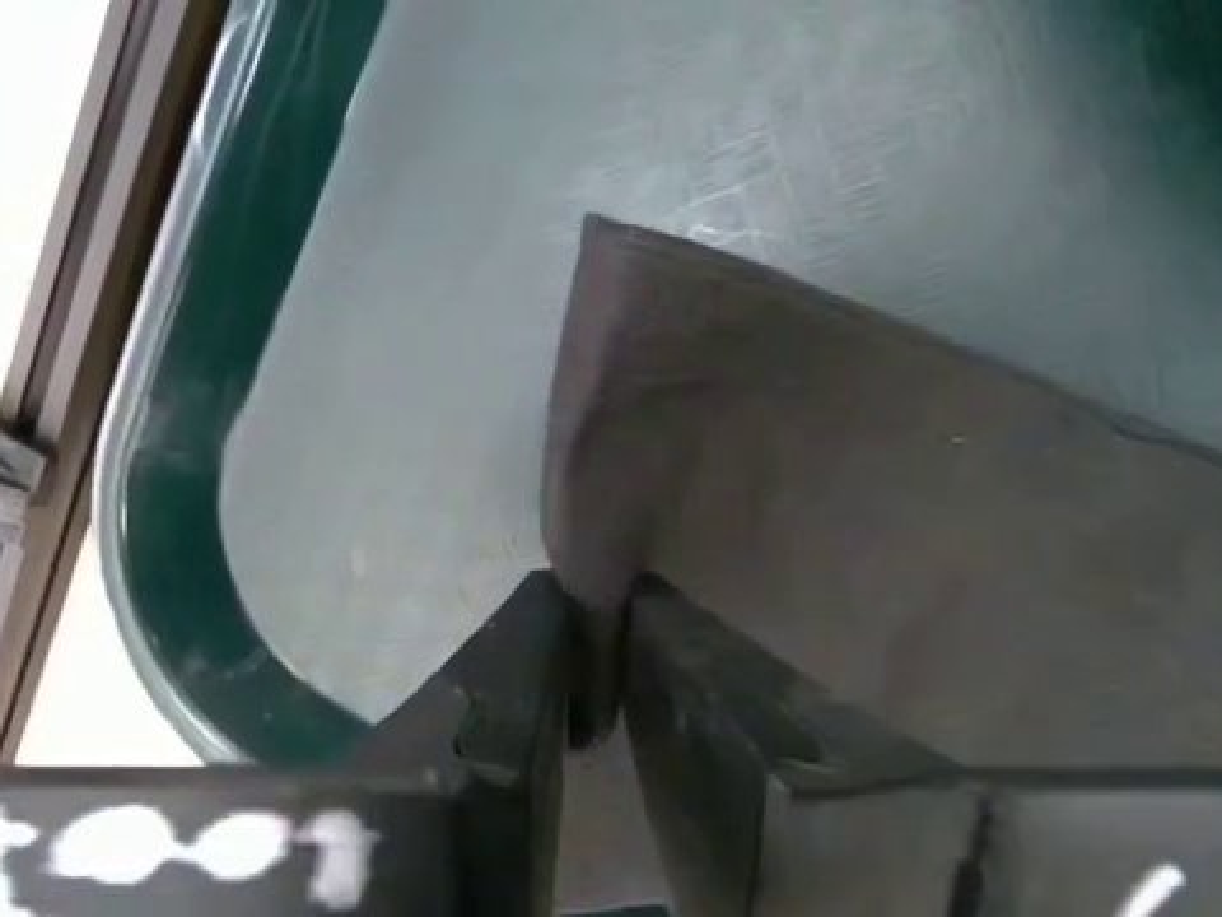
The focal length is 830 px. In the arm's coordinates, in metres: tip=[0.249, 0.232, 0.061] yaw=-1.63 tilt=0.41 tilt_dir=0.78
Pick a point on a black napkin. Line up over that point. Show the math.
Black napkin: at (902, 538)
Spot straight below the gripper: (671, 535)
Offset right in the picture ≈ 0.042 m
Offset up in the picture ≈ 0.004 m
Picture right, in the arm's axes = (cos(yaw), sin(yaw)) = (cos(-1.63), sin(-1.63)) = (-0.059, -0.998)
Picture up, in the arm's axes = (-sin(yaw), cos(yaw)) = (0.998, -0.059)
Move = offset right × picture right + offset up × picture up = 0.042 × (-0.059, -0.998) + 0.004 × (0.998, -0.059) = (0.002, -0.042) m
Goal = tip + move = (0.249, 0.232) + (0.002, -0.042) = (0.251, 0.190) m
Distance to move = √(0.002² + (-0.042)²) = 0.042 m
Lined up before moving (within 0.02 m)? 0.042 ≥ 0.02, so no
